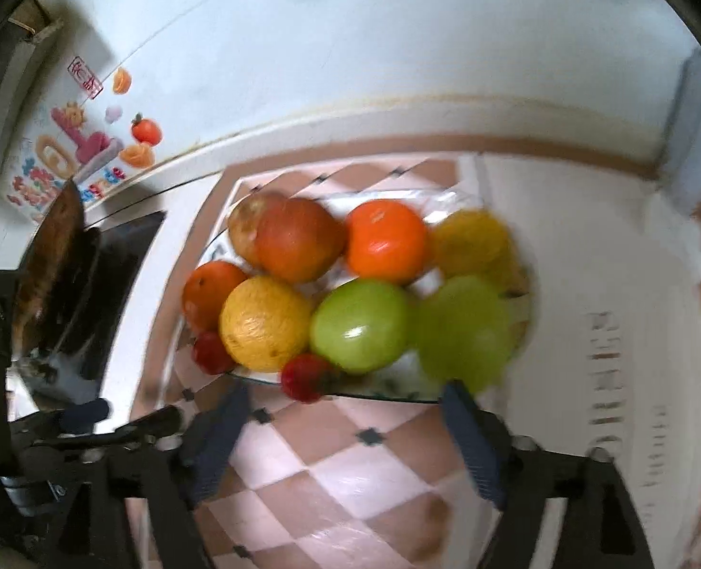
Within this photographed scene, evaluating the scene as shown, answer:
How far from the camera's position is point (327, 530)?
14.7 centimetres

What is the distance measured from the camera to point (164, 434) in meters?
0.124

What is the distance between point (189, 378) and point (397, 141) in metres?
0.328

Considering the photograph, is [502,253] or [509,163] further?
[509,163]

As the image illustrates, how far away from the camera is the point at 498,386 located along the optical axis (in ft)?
0.551

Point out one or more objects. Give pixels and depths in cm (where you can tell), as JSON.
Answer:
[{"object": "glass plate", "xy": [393, 390]}, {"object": "yellow citrus", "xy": [263, 330], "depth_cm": 15.8}]

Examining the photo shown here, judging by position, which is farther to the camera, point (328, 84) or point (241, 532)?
point (328, 84)

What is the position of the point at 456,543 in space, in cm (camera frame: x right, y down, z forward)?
(6.9, 16.3, 12.3)

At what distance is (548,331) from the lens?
174 millimetres

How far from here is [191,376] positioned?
23.2 cm

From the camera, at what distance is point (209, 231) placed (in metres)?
0.319

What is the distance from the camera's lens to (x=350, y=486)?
0.161 metres

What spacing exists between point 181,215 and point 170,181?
0.348 feet

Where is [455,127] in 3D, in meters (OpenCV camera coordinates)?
(0.118, -0.178, 0.283)

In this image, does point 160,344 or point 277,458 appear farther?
point 160,344

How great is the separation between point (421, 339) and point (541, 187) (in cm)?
21.7

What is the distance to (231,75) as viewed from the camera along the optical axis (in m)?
0.255

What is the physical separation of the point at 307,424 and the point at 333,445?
0.024 meters
